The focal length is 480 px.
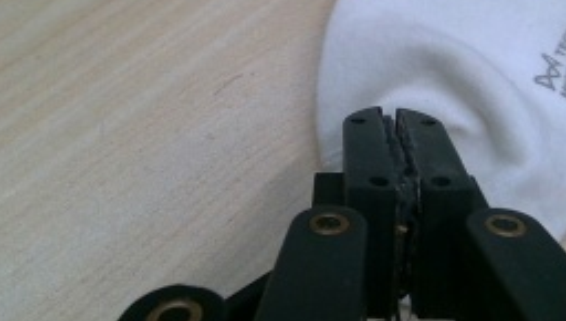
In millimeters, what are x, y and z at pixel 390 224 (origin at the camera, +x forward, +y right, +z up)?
(75, 17, -10)

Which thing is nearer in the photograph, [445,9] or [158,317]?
[158,317]

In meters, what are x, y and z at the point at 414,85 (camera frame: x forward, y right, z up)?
(0.108, 0.031, 0.017)

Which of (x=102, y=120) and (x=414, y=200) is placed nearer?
(x=414, y=200)

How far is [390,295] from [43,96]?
98mm

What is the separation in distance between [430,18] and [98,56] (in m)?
0.09

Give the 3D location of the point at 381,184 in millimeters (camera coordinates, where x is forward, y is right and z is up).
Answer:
(77, 16, -4)

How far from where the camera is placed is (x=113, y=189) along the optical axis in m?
0.12

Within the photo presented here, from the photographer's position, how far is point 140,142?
120mm

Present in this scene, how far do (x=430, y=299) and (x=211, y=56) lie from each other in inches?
3.37

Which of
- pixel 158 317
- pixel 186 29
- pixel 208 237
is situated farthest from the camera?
pixel 186 29

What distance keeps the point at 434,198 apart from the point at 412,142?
0.051ft

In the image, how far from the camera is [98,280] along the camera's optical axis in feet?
0.35

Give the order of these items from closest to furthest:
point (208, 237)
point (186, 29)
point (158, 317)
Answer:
1. point (158, 317)
2. point (208, 237)
3. point (186, 29)

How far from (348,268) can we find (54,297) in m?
0.07

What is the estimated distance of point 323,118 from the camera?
0.12 metres

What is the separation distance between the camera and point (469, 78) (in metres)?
0.10

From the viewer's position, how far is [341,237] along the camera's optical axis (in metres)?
0.07

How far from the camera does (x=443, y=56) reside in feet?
0.35

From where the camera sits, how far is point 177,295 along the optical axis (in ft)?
0.21

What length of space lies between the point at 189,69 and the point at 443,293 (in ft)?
0.28

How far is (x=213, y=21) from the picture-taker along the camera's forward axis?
0.444 ft
